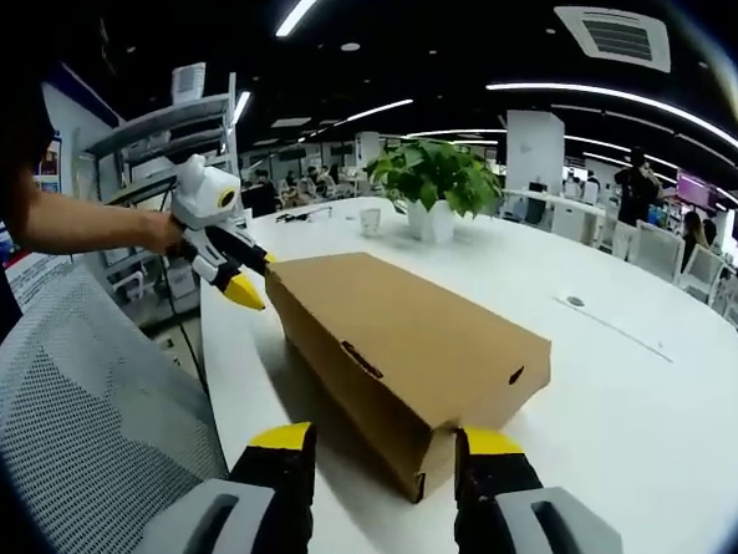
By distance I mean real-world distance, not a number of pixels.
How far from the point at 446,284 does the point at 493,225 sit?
0.634m

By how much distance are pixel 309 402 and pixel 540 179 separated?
5.738 metres

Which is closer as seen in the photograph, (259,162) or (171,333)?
(171,333)

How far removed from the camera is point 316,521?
13.3cm

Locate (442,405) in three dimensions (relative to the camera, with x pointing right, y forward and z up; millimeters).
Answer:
(33, 104, -57)

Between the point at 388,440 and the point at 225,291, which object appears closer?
the point at 388,440

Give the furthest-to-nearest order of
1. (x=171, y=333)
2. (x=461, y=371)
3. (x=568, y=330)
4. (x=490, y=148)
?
(x=490, y=148) → (x=171, y=333) → (x=568, y=330) → (x=461, y=371)

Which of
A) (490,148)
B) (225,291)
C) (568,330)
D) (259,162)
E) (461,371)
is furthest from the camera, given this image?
(259,162)

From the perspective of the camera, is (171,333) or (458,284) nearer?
(458,284)

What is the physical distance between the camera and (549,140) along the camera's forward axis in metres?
3.895

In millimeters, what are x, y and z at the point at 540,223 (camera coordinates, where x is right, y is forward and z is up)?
(2973, 3851, 1020)

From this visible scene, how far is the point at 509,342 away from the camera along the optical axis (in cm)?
15.3

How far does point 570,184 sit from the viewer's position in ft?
12.639

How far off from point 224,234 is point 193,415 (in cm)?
23.3

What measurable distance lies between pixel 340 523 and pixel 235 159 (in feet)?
7.174

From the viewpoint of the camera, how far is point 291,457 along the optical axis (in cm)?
7.1

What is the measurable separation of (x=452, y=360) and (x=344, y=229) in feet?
2.830

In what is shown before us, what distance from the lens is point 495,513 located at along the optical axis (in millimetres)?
40

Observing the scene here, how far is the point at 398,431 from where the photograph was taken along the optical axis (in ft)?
0.376

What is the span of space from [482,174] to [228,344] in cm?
70.0

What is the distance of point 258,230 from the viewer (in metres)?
1.110

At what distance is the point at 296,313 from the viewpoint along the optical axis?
22.3 centimetres

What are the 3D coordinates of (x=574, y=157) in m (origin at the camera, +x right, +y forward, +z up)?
(4.742, 4.352, 3.022)
